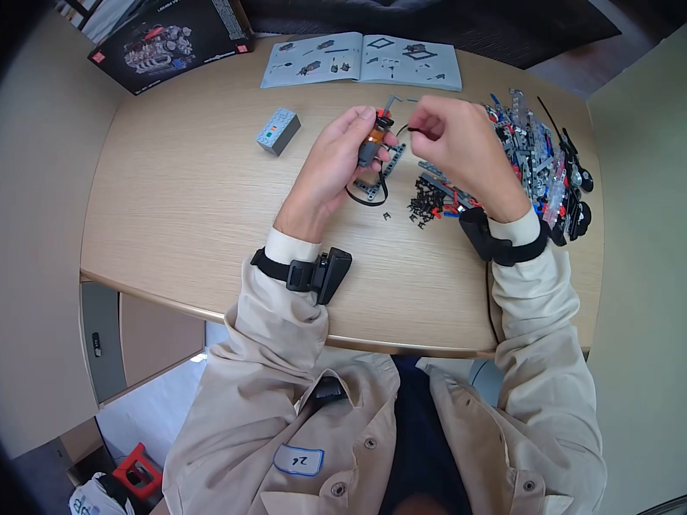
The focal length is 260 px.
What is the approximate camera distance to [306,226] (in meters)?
0.28

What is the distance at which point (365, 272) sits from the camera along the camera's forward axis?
14.45 inches

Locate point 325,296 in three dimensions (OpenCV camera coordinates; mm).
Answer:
(-23, 50, 333)

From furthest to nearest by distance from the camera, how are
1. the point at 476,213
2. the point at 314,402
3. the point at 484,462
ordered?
the point at 314,402 > the point at 476,213 > the point at 484,462

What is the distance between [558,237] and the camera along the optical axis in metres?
0.34

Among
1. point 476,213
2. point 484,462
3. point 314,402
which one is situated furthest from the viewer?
point 314,402

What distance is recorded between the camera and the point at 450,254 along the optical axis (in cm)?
35.6

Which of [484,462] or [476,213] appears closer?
[484,462]

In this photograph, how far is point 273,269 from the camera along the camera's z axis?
0.28m

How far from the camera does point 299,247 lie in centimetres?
27.8

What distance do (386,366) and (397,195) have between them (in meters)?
0.27

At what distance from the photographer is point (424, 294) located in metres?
0.36

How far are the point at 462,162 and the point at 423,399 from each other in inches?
12.03

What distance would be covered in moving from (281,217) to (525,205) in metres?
0.24

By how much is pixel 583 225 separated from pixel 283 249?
0.50m

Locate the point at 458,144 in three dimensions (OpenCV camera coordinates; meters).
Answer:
(0.101, -0.102, 0.204)

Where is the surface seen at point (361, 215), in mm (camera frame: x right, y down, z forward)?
(25, -58, 368)

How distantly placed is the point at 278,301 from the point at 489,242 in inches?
9.46

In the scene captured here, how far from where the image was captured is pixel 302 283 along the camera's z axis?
0.29 m

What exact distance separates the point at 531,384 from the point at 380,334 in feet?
0.72

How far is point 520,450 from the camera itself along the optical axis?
15.1 cm
